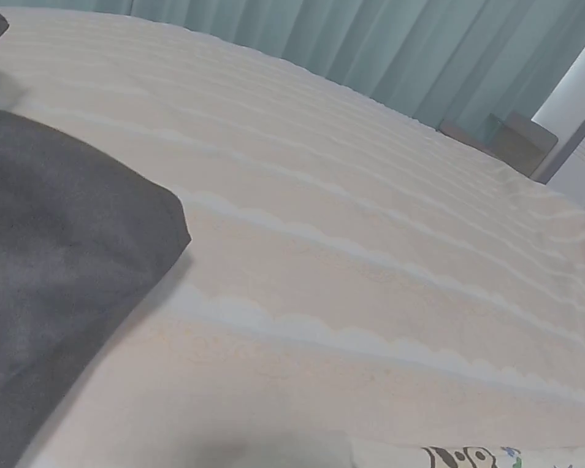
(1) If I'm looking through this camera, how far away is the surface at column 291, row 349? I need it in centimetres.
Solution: About 12 cm.
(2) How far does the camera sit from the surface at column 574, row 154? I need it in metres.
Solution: About 1.00 m.
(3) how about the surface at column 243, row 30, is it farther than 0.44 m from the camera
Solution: Yep.
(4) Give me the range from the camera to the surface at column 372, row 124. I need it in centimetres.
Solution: About 58 cm.
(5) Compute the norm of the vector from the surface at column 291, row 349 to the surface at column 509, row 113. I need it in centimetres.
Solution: About 170 cm.
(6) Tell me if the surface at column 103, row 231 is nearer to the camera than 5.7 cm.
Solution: Nope.
